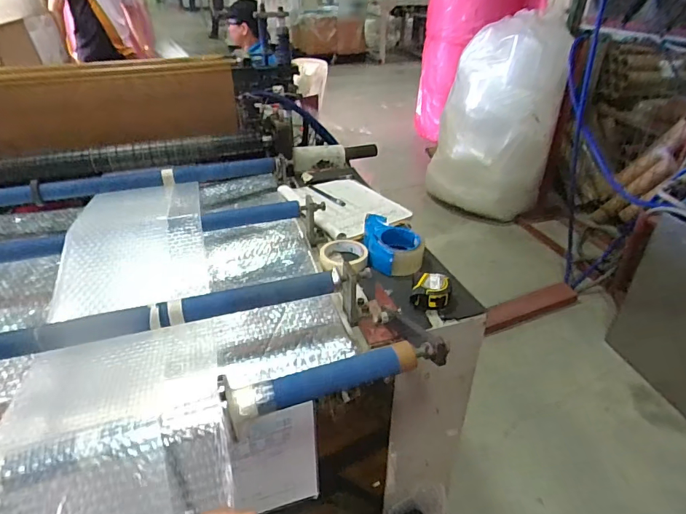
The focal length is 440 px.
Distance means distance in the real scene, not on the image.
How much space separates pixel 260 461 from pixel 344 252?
414 mm

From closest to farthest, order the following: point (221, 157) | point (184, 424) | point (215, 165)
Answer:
point (184, 424), point (215, 165), point (221, 157)

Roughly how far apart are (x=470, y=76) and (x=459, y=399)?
1.981m

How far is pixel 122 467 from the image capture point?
0.448 m

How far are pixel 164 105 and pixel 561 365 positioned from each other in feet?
5.122

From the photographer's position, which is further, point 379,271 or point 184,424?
point 379,271

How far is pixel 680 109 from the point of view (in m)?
1.984

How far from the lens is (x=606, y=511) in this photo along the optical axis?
1.314 metres

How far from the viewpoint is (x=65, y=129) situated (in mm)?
1213

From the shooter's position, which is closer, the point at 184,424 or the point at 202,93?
the point at 184,424

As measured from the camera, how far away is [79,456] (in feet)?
1.461

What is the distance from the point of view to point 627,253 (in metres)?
1.698

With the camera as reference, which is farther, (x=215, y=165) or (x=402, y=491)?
(x=215, y=165)

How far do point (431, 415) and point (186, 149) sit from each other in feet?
2.911

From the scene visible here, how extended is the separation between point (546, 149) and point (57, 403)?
2.391 m

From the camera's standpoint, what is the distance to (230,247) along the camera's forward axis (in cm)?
93.2

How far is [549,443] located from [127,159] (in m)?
1.572

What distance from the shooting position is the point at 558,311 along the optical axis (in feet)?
5.358

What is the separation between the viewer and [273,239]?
94.8cm

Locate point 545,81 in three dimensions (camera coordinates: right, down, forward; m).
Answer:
(0.938, -0.813, 2.044)

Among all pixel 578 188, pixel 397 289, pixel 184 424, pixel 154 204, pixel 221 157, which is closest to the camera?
pixel 184 424

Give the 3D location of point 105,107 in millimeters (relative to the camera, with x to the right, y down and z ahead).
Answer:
(-658, -415, 1226)

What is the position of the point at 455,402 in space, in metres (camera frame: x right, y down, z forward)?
(0.219, 0.283, 0.862)
